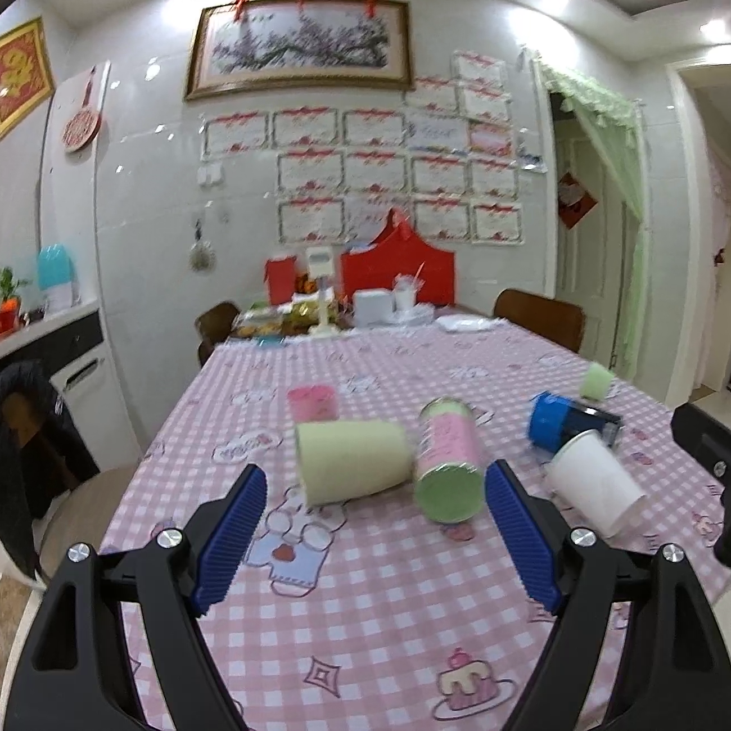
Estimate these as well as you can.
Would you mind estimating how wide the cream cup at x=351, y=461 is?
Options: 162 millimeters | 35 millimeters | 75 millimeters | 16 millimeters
75 millimeters
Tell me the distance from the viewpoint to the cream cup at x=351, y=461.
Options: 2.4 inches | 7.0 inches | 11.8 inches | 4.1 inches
11.8 inches
